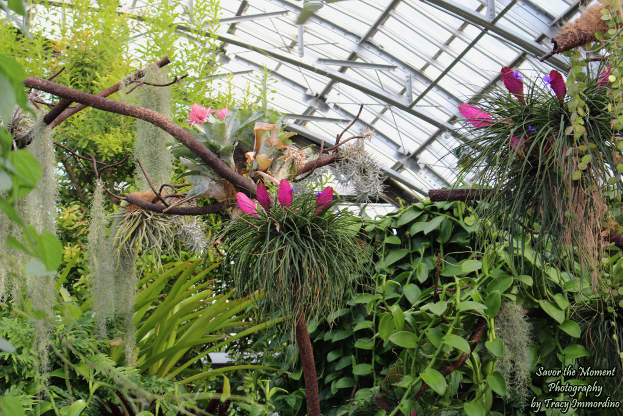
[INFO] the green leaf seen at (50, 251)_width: 0.04 meters
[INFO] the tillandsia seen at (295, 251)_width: 0.42 meters
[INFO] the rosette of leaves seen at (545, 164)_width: 0.42 meters
